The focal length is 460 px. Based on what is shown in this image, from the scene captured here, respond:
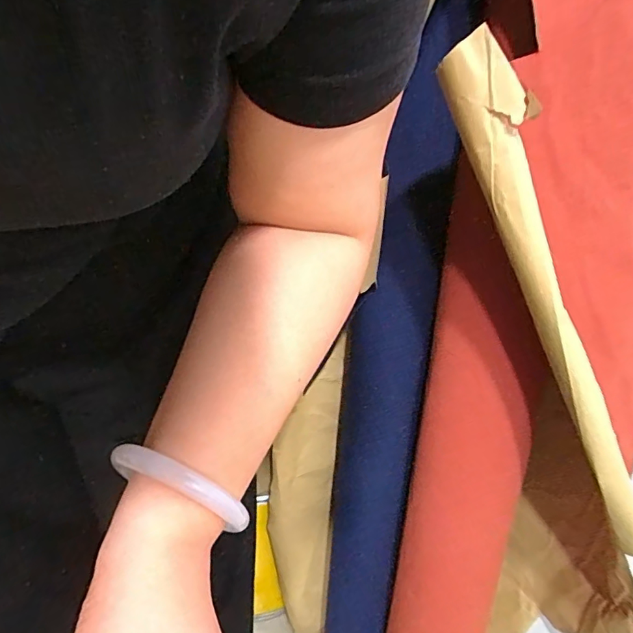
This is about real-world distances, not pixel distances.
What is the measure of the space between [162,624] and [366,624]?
75.2 centimetres

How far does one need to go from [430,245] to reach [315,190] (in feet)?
1.242

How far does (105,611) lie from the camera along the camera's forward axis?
20.1 cm

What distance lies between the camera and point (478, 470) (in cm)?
61.1

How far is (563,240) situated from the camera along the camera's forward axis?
1.626 feet

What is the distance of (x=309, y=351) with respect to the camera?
0.293 meters

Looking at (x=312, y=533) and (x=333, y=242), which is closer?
(x=333, y=242)

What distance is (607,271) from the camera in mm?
476

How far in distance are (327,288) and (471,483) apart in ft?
1.506

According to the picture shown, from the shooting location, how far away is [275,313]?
0.923 feet

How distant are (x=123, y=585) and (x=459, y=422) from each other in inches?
19.82

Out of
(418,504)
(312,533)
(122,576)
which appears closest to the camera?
(122,576)

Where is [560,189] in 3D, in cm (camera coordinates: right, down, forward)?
(25.5, -13.1, 48.0)

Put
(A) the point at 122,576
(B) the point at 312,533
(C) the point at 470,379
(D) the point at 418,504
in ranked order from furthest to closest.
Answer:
1. (B) the point at 312,533
2. (D) the point at 418,504
3. (C) the point at 470,379
4. (A) the point at 122,576

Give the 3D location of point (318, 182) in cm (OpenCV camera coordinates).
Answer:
(0.1, -7.8, 27.8)

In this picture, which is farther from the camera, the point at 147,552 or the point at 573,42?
the point at 573,42

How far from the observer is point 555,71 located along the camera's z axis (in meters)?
0.461

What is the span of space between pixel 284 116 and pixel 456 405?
48.2 cm

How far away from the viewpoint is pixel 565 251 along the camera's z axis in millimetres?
495

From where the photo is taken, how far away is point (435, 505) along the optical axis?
2.147 ft

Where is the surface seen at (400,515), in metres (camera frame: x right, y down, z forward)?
(0.134, 0.319, 0.708)

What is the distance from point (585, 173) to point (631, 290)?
133 millimetres

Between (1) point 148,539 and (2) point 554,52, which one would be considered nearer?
(1) point 148,539
